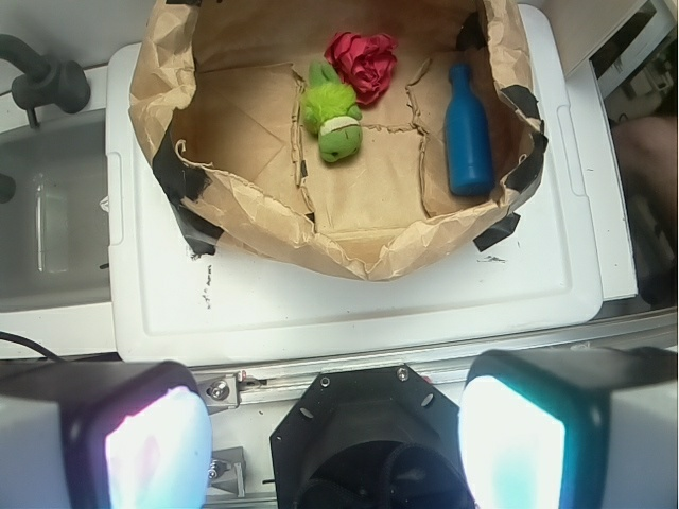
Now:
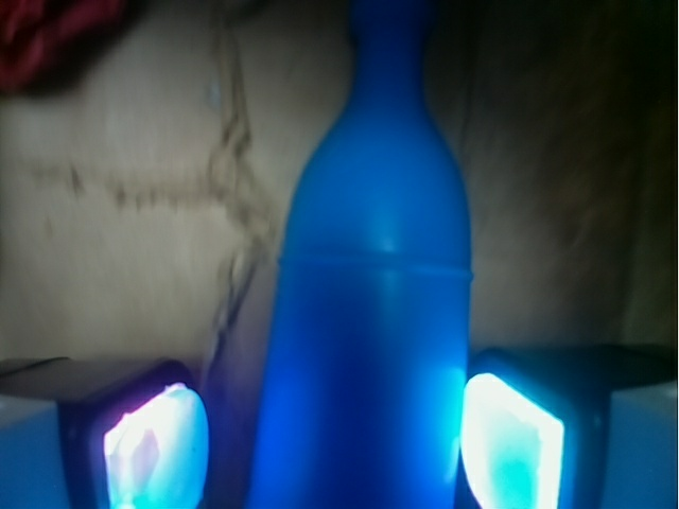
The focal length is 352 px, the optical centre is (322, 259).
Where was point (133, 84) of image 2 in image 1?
[389, 104]
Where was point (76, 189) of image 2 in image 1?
[379, 130]
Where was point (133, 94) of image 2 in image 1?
[390, 107]
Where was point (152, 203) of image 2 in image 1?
[397, 131]
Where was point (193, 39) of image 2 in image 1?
[402, 92]
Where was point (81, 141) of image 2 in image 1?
[379, 119]
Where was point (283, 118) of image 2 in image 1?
[427, 108]
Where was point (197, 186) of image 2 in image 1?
[408, 126]
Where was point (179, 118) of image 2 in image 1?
[402, 111]
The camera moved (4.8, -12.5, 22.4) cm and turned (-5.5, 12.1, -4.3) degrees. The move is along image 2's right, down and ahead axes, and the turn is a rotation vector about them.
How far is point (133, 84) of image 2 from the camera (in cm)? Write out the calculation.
Same point in image 1: (389, 104)
Lens distortion: too large to triangulate
Estimated depth ≈ 7.3 cm
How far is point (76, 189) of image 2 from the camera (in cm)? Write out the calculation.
Same point in image 1: (379, 130)
Lens distortion: too large to triangulate
Estimated depth ≈ 7.1 cm
